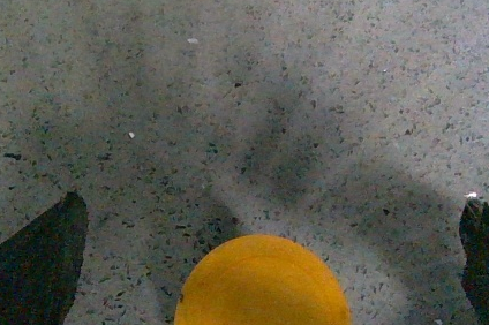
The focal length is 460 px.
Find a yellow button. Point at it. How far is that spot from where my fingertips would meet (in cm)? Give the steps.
Where the fingertips would meet: pixel (268, 210), depth ≈ 10.2 cm
Yellow button: pixel (263, 317), depth ≈ 9.3 cm
Ahead = object depth − fingertip depth = 9.3 − 10.2 = -0.9 cm
Right of the fingertips ≈ -0.2 cm
Down from the fingertips ≈ 2.0 cm
Straight-line distance = √(ahead² + right² + down²) = √((-0.9)² + (-0.2)² + 2.0²) = 2.2 cm
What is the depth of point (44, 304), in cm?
8.3
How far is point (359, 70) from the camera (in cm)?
22.4
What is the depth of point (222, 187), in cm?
18.8
